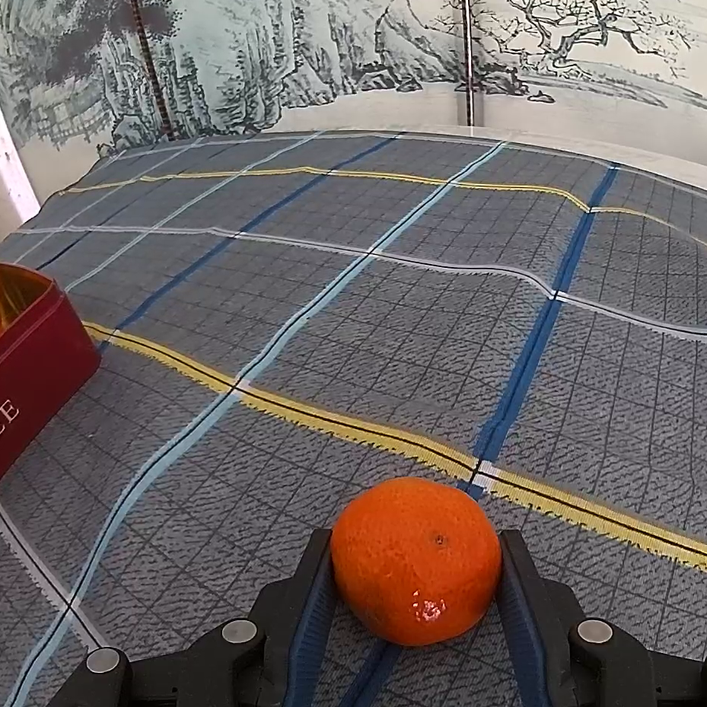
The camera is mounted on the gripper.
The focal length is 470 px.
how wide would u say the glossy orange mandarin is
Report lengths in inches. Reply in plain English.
1.5 in
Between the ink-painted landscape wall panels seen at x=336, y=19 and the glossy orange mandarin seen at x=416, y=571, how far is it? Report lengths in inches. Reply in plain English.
I'd say 25.9 in.
